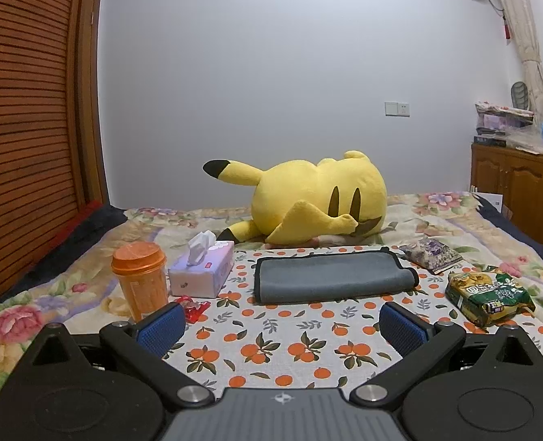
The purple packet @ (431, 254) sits 585 millimeters from the camera.
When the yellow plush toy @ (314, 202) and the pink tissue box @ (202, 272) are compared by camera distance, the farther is the yellow plush toy.
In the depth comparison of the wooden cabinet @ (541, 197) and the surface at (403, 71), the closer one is the wooden cabinet @ (541, 197).
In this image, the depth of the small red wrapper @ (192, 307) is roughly 476 millimeters.
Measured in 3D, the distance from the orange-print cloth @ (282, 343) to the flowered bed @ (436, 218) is 807 millimeters.
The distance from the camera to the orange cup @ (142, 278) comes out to 377 millimeters.
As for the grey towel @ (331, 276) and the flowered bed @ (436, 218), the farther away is the flowered bed.
